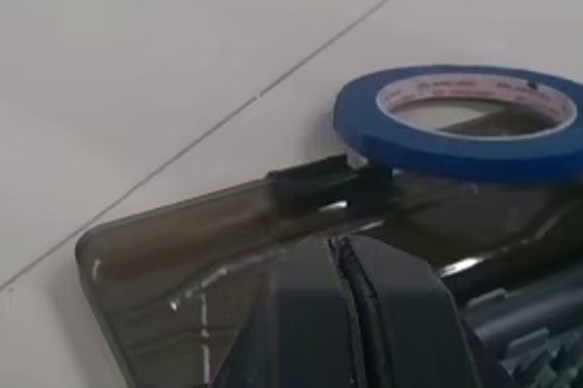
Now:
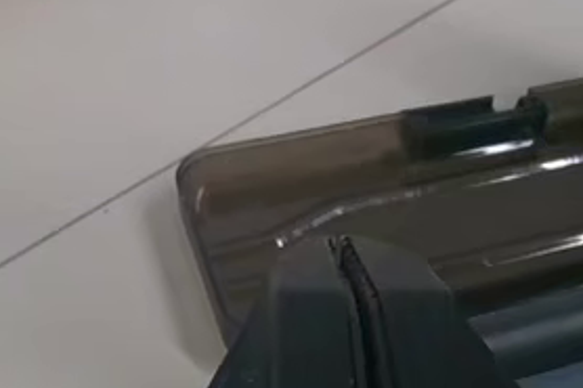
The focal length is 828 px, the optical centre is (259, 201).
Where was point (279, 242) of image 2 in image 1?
[173, 305]
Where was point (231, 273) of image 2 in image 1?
[134, 339]
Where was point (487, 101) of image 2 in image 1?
[342, 159]
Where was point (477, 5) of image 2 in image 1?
[323, 67]
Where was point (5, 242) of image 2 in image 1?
out of view
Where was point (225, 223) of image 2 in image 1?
[127, 289]
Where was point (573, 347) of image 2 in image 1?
hidden
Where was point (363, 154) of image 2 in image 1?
[238, 218]
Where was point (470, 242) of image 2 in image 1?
hidden
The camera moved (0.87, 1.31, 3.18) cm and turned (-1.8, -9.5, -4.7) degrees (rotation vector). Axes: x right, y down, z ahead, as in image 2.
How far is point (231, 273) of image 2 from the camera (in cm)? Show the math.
Match in image 1: (134, 339)
Lens distortion: small
With the camera's turn undone = (134, 339) rotated by (1.8, 9.5, 4.7) degrees = (263, 306)
Shift in y = 306 - 273 = 33 px
Pixels from centre = 306 - 201 = 105 px
Depth = (focal length × move down - pixels from centre × move ahead) / shift = (828 × 1.31 - 105 × 3.18) / 33 = (1084.68 - 333.9) / 33 = 750.78 / 33 = 22.8 cm
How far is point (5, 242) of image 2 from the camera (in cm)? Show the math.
Match in image 1: out of view, so can't triangulate
Estimated depth ≈ 24.2 cm
